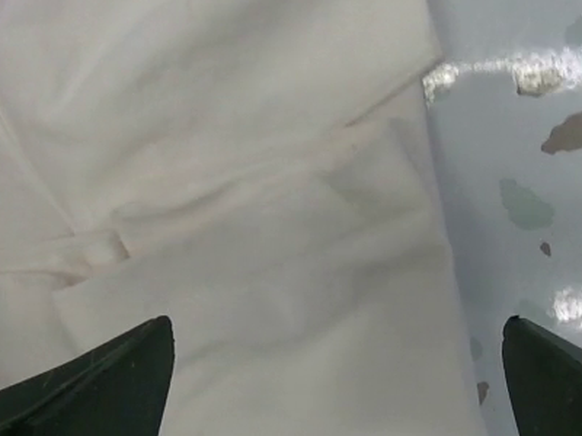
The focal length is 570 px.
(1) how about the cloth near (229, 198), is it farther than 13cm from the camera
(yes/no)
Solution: Yes.
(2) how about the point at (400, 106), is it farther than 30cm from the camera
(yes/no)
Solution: No.
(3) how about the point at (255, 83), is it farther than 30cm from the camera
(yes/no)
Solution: No.
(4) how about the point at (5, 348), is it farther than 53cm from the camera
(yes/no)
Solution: No.
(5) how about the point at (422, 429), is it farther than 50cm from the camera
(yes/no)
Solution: No.
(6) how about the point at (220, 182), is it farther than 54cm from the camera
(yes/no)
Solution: No.
